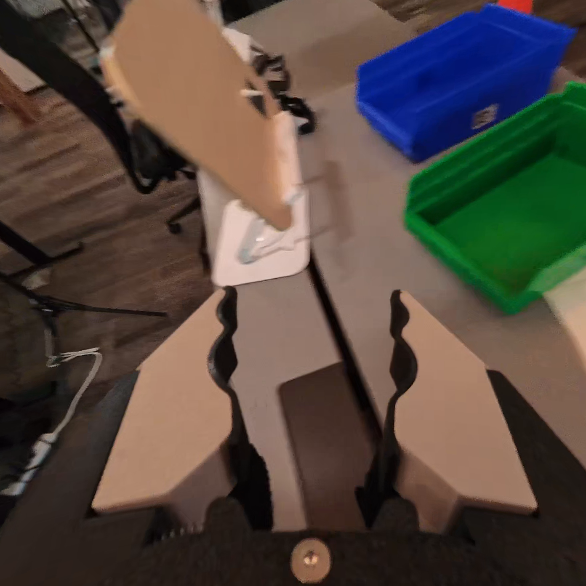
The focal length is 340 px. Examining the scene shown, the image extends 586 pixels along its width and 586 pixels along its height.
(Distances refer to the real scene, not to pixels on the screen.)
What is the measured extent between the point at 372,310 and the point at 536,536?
1.436 ft

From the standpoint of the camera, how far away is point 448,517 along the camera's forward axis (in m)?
0.06

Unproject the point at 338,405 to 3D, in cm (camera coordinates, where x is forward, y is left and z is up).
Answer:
(41.3, -5.9, -14.5)

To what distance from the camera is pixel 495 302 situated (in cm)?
40.4

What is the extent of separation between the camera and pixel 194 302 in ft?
5.70

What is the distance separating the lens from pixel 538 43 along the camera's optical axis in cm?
60.1

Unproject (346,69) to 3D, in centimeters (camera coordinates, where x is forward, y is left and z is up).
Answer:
(116.6, -18.2, 70.8)

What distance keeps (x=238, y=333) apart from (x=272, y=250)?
0.544 feet

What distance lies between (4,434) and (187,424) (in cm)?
207.3

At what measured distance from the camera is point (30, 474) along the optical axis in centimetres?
134.3

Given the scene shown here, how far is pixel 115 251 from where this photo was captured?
2204 mm

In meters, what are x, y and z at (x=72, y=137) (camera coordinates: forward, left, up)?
(3.454, 1.999, 1.382)

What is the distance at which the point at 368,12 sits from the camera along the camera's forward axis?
1382 millimetres

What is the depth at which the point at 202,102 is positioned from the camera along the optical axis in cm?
40.4

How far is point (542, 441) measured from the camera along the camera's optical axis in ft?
0.21
